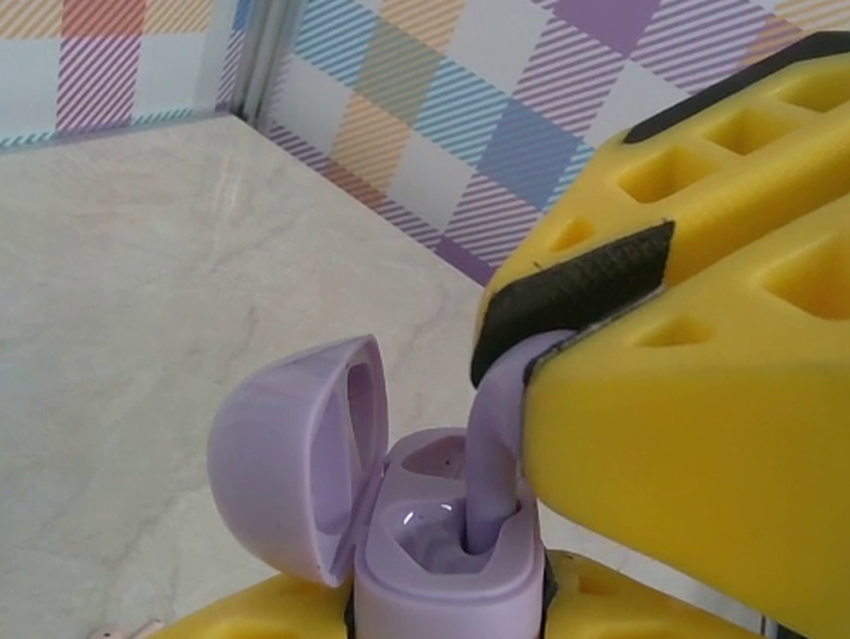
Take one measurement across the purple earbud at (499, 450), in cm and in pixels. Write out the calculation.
Physical span: about 2.6 cm
Edge pixels: (471, 551), (531, 339)
Span in the image = sqrt((531 - 471)^2 + (551 - 339)^2) = 220 px
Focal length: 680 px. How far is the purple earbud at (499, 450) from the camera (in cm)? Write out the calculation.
Depth = focal length * physical span / span in the image = 680 * 2.6 / 220 = 8.0 cm
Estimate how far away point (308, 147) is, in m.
0.839
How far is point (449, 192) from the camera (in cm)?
77.7
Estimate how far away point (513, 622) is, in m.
0.067
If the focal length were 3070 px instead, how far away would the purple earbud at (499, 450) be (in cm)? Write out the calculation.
Depth = focal length * physical span / span in the image = 3070 * 2.6 / 220 = 36.3 cm
